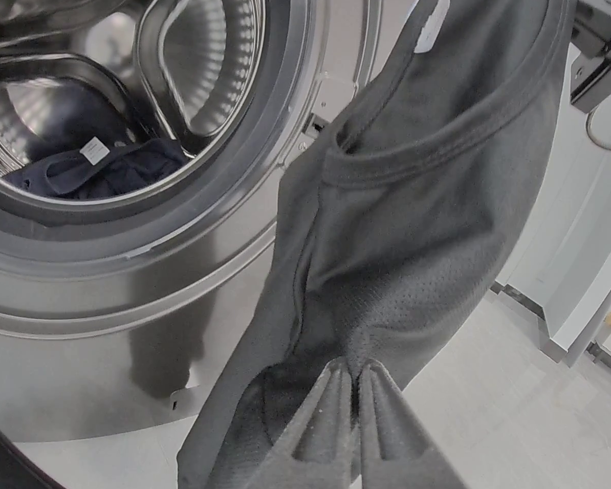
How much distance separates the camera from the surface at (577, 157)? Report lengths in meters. Approximately 1.409 m.
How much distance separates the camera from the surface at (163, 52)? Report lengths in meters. Approximately 0.324 m.
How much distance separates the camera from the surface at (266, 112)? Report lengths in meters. Approximately 0.193 m.
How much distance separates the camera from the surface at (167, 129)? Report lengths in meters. Approximately 0.411 m.
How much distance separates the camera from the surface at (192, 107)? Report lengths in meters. Approximately 0.417 m.
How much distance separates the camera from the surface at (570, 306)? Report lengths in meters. Approximately 1.096 m.
